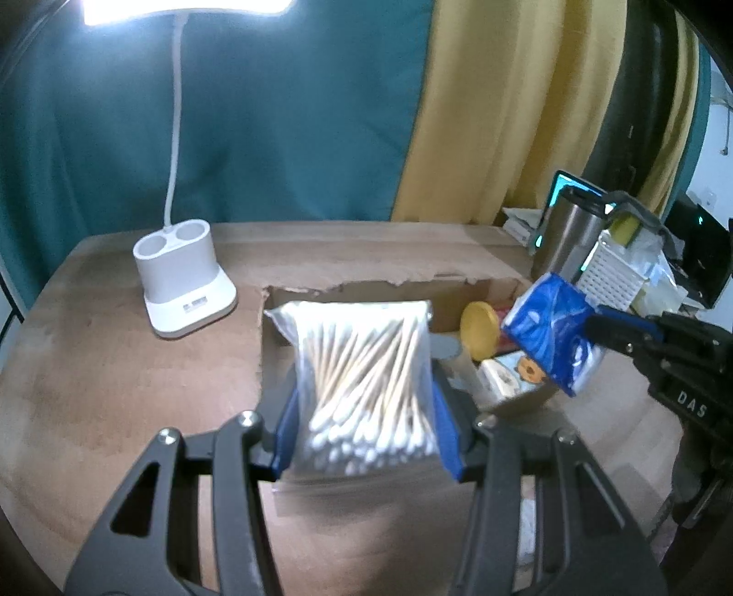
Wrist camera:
The depth of pixel (483,386) is 224 millimetres.
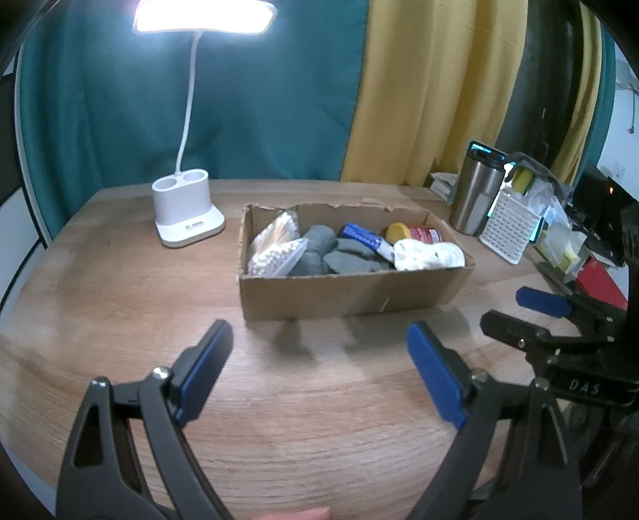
The depth of pixel (307,329) is 238 millimetres.
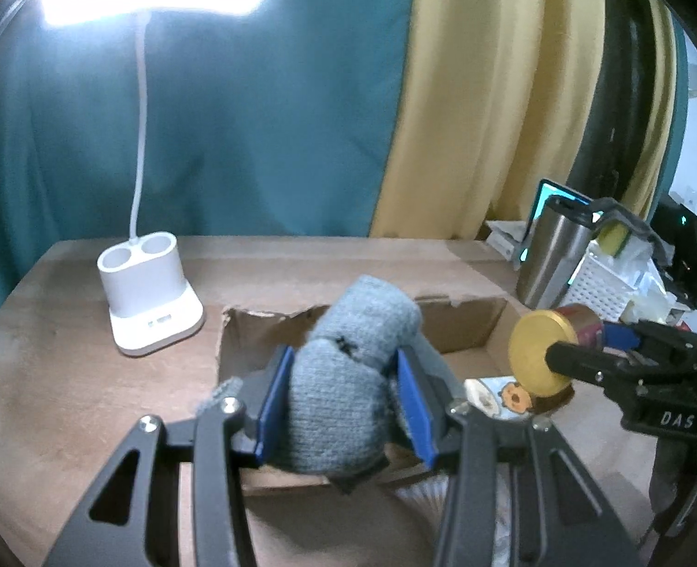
The depth of pixel (295,435) is 87 millimetres.
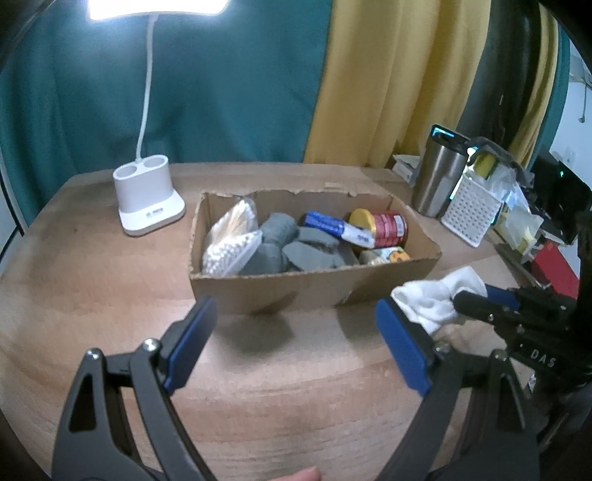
The depth of pixel (281,195) is 261 millimetres.
